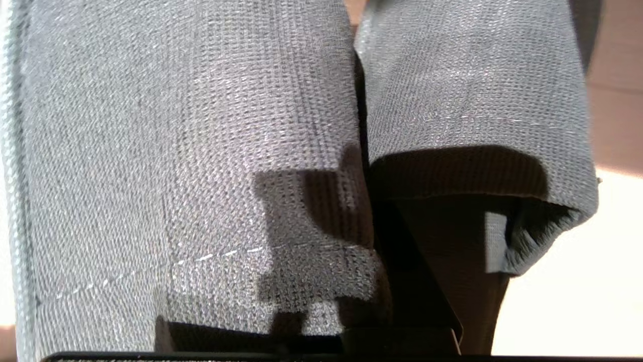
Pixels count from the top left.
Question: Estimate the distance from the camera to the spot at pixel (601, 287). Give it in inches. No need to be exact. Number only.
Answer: 13

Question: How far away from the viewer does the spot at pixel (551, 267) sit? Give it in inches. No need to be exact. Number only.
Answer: 13

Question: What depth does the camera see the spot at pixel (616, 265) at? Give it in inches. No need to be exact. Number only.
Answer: 13

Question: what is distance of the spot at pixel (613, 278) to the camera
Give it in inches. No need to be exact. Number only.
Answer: 13

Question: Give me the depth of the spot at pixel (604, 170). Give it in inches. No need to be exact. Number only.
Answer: 12

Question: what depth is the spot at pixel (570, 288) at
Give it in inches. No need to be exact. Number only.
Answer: 13

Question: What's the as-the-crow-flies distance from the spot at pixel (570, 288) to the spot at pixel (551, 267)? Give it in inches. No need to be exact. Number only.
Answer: 1

